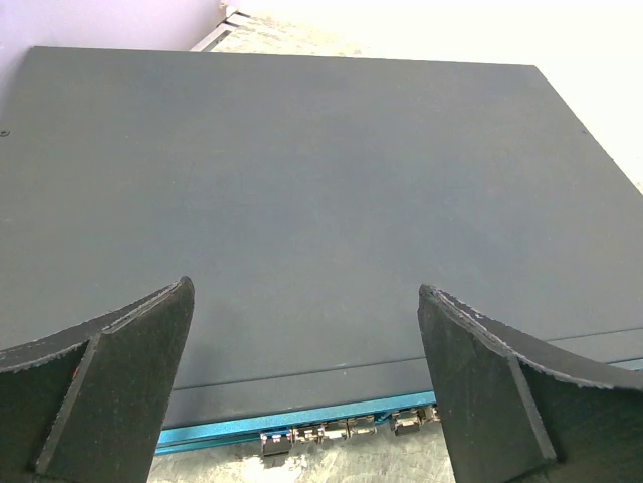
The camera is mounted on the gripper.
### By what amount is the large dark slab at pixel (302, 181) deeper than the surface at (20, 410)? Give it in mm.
Approximately 193 mm.

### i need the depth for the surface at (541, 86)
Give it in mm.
That's 365 mm.

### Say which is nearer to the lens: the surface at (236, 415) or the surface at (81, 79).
The surface at (236, 415) is closer.

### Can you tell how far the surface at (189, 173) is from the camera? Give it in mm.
Around 248 mm.

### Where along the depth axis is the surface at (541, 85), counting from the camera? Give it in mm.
About 366 mm.

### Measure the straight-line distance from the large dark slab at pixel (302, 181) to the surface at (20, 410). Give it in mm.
My estimate is 208 mm.

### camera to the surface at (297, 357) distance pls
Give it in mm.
The surface at (297, 357) sits about 191 mm away.

